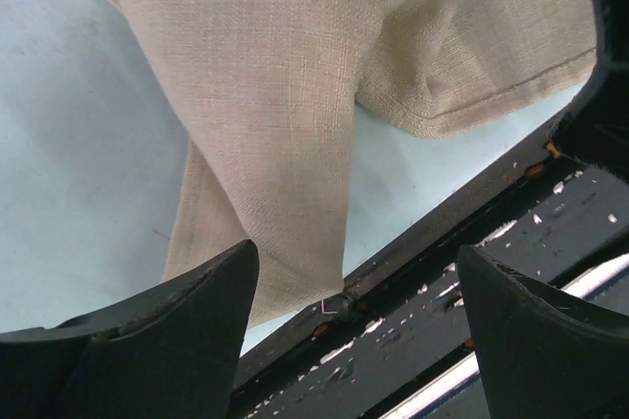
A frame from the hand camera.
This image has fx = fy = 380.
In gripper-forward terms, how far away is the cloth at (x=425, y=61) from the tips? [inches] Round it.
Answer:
3 inches
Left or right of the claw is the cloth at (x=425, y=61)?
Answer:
Right
